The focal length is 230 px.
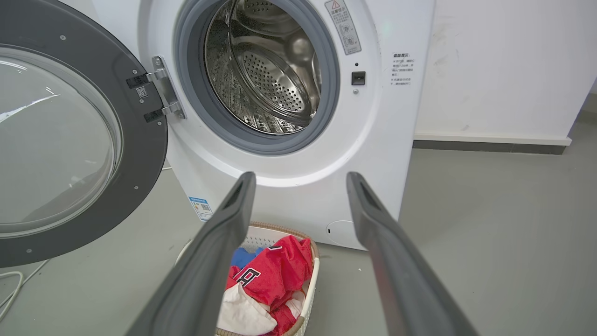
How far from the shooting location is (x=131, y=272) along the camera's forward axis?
0.695 m

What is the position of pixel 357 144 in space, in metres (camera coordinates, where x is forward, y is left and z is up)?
(0.446, -0.119, 0.041)

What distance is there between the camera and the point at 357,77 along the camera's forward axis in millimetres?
387

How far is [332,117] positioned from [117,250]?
2.811 ft

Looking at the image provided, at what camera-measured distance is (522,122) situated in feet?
2.797

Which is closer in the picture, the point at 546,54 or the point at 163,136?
the point at 163,136

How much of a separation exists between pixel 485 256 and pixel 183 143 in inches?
33.53

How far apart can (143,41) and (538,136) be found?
1342mm

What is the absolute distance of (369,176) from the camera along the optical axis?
0.471m

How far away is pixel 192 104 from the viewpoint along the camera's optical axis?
52.9cm

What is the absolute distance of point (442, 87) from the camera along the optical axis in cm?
86.4

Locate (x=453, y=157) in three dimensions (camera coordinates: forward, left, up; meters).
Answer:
(0.944, -0.654, 0.031)

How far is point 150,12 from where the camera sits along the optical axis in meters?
0.428

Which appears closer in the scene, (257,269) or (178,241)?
(257,269)

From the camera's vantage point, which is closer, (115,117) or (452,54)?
(115,117)

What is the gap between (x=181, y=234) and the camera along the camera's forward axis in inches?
31.31

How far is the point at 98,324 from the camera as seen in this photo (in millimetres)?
572

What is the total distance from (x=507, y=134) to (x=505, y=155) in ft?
0.287

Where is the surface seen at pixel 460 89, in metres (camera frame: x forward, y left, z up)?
(0.851, -0.620, 0.288)

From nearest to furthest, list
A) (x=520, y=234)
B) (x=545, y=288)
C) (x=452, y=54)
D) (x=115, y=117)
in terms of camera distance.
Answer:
(x=115, y=117) < (x=545, y=288) < (x=520, y=234) < (x=452, y=54)

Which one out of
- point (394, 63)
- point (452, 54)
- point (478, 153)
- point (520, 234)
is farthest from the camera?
point (478, 153)

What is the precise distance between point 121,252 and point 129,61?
0.662 metres

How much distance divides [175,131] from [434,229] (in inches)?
30.85
